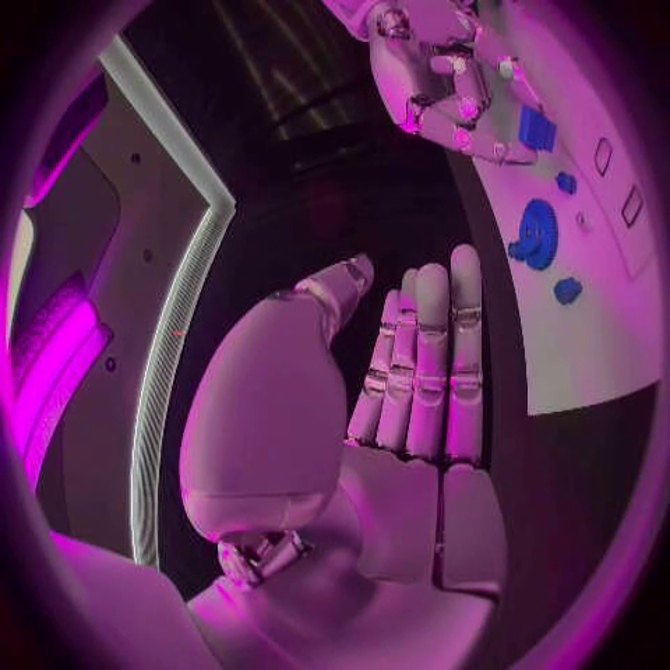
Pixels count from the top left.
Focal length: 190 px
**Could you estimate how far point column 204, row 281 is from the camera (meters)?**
1.047 metres

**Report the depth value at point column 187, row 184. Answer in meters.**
0.868 metres

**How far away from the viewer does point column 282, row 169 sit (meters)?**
1.168 metres

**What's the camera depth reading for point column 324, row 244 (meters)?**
0.831 metres

